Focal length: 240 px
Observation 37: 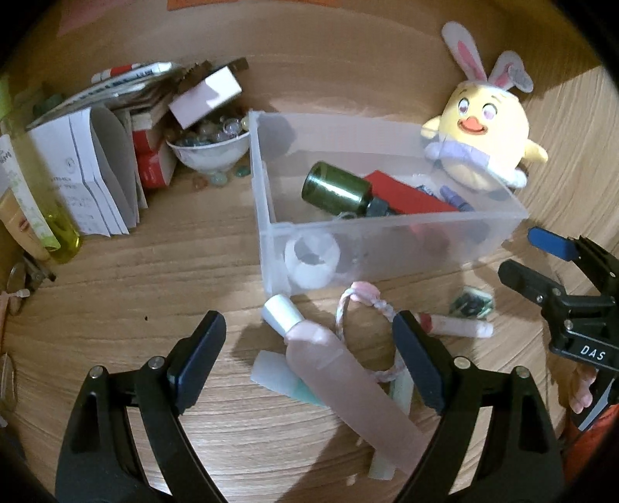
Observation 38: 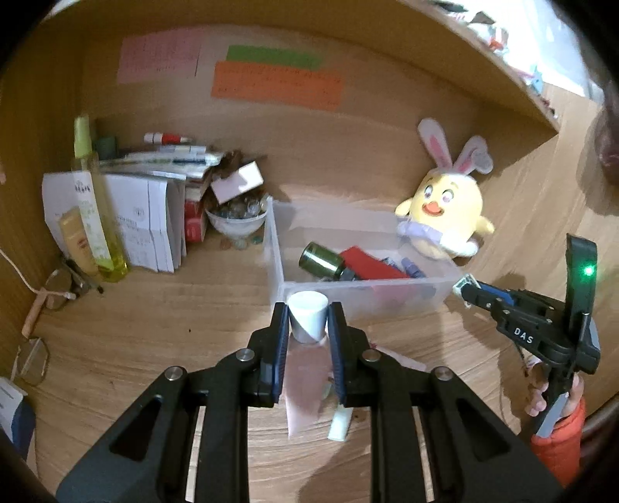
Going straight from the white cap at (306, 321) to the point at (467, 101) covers 55.1 cm.
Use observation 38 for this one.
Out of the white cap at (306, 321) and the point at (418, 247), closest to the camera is the white cap at (306, 321).
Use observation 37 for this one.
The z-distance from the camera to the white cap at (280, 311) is 14.1 cm.
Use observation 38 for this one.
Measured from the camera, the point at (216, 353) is 21.8 cm away.
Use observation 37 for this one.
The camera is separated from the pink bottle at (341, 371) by 11.9 cm.
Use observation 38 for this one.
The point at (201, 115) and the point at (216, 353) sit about 33.9 cm from each other.
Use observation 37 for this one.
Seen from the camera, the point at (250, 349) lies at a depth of 14.2 cm.
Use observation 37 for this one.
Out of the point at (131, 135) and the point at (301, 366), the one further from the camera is the point at (131, 135).
